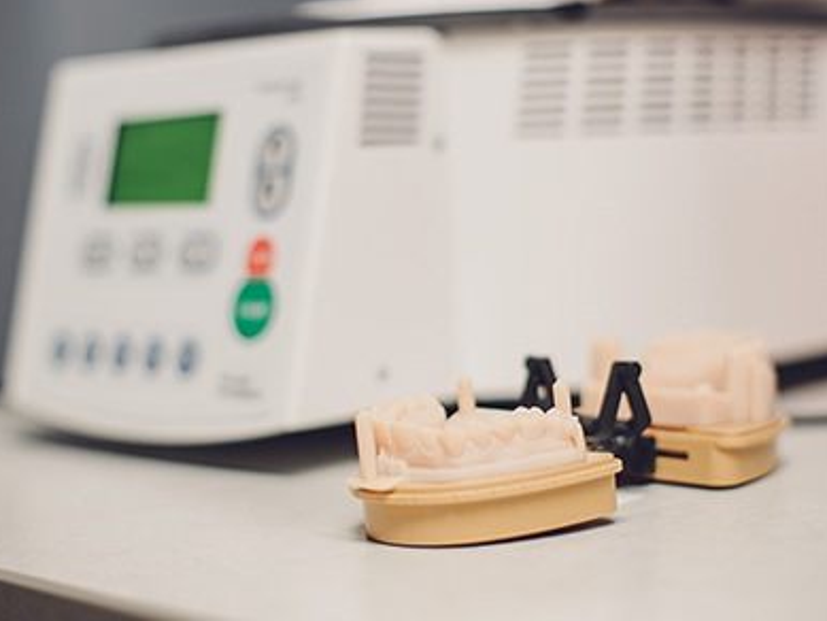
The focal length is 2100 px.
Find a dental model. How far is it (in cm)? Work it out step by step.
Pixel: (477, 471)
Endpoints: (360, 471), (617, 471)
Apparent size = 617 - 360 = 257 px
Real size ~ 6.8 cm
Depth = focal length * real size / apparent size = 2100 * 6.8 / 257 = 55.6 cm
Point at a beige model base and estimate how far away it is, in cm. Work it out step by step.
Pixel: (492, 505)
Endpoints: (366, 522), (615, 490)
Apparent size = sqrt((615 - 366)**2 + (522 - 490)**2) = 251 px
Real size ~ 6.6 cm
Depth = focal length * real size / apparent size = 2100 * 6.6 / 251 = 55.2 cm
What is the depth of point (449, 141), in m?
0.72
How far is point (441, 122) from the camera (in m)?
0.71
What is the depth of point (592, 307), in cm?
70.7
